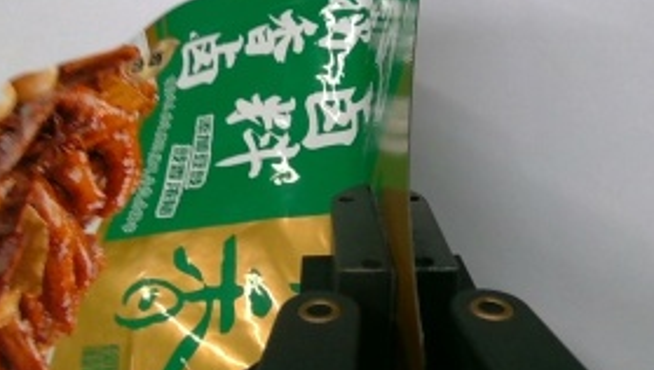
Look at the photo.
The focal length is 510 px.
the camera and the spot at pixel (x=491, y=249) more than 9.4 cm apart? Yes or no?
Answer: Yes
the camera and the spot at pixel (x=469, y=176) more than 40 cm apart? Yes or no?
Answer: No
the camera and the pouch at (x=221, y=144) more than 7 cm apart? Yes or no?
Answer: Yes
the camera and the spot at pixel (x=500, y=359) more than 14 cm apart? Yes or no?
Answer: No
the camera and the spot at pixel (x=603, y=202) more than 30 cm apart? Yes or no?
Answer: No
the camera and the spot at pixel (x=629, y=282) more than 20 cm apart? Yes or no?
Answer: No
